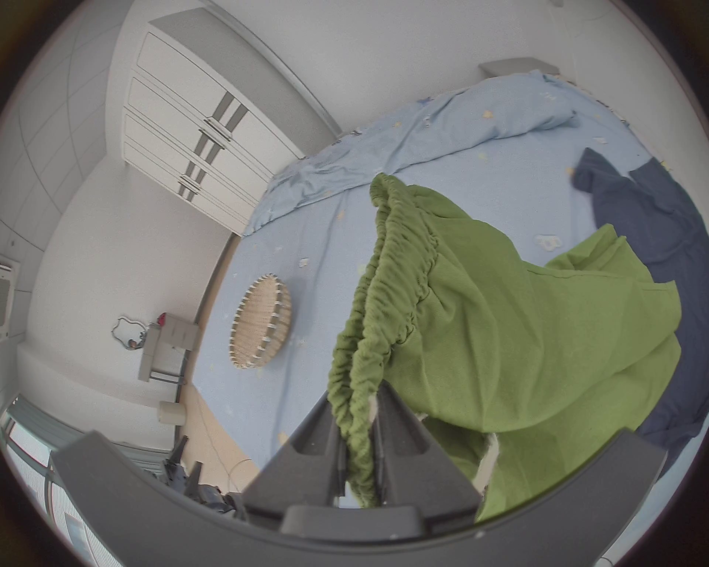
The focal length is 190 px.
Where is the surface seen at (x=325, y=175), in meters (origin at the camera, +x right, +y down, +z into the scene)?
(-0.108, -0.418, 0.671)

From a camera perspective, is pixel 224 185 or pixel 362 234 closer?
pixel 362 234

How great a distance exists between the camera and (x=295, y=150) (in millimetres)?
1060

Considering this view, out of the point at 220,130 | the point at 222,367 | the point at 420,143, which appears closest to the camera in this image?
the point at 420,143

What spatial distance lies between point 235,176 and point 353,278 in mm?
1545

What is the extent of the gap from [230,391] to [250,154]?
142.3 cm

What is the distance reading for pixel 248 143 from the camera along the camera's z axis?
100.6 cm

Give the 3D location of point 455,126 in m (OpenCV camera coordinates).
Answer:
(0.282, -0.437, 0.397)

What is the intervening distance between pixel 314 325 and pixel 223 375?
50.3cm

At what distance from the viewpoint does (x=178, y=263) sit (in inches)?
84.56

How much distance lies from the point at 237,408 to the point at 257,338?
24.2 centimetres

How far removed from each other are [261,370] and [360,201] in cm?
57.6

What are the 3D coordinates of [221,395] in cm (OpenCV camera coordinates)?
(-49.5, 41.6, 56.9)

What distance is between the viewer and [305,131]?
1091 millimetres

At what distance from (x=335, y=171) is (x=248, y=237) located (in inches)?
29.17

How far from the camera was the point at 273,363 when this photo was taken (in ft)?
1.549

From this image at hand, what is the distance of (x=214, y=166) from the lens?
1177 millimetres

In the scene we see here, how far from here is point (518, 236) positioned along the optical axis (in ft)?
0.865

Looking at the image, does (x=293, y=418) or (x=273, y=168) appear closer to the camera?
(x=293, y=418)

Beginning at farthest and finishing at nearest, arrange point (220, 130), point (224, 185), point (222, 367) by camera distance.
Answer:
point (224, 185) > point (220, 130) > point (222, 367)

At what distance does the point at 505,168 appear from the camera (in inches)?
12.57

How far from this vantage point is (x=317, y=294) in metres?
0.485

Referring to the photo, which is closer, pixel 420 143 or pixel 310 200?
pixel 420 143
